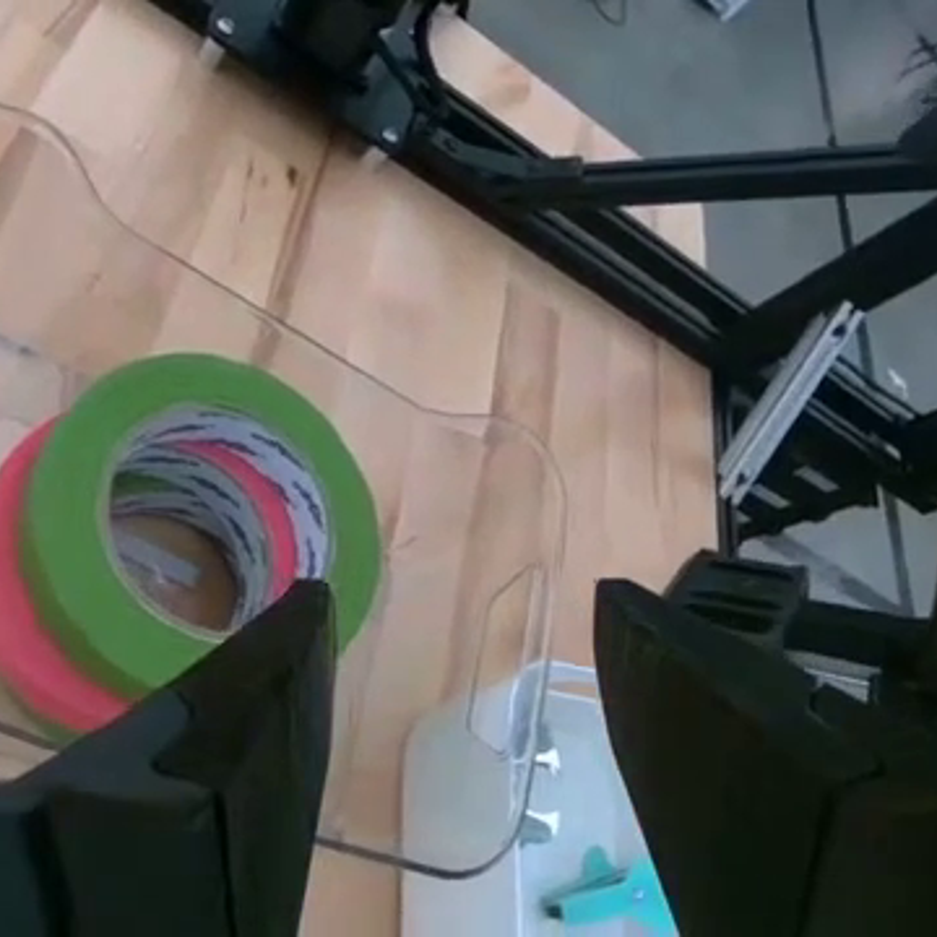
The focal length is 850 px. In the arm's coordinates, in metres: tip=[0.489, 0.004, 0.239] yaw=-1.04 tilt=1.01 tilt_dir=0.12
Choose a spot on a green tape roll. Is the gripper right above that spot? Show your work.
Green tape roll: at (131, 649)
Spot straight below the gripper: (47, 846)
Gap right in the picture ≈ -0.004 m
Gap up in the picture ≈ 0.045 m
Picture right, in the arm's axes = (cos(yaw), sin(yaw)) = (cos(-1.04), sin(-1.04)) = (0.506, -0.862)
Picture up, in the arm's axes = (-sin(yaw), cos(yaw)) = (0.862, 0.506)
Move = gap right × picture right + gap up × picture up = -0.004 × (0.506, -0.862) + 0.045 × (0.862, 0.506) = (0.037, 0.026) m
New position = tip + move = (0.489, 0.004) + (0.037, 0.026) = (0.526, 0.030) m
Length of the move = √(0.037² + 0.026²) = 0.045 m
Lined up (within 0.02 m)? 0.045 ≥ 0.02, so no
